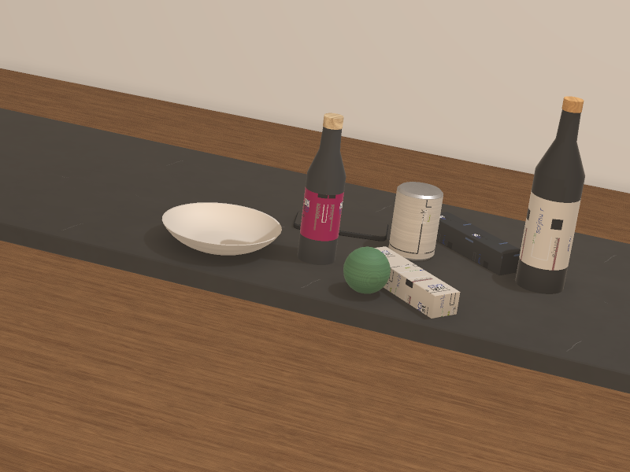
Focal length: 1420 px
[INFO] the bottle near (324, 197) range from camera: 215 cm
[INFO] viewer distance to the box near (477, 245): 227 cm
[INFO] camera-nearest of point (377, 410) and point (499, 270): point (499, 270)
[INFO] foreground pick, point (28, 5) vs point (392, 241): point (392, 241)
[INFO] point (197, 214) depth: 227 cm
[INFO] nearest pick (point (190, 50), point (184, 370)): point (184, 370)
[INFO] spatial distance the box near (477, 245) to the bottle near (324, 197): 28 cm
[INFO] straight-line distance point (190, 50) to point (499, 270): 399 cm
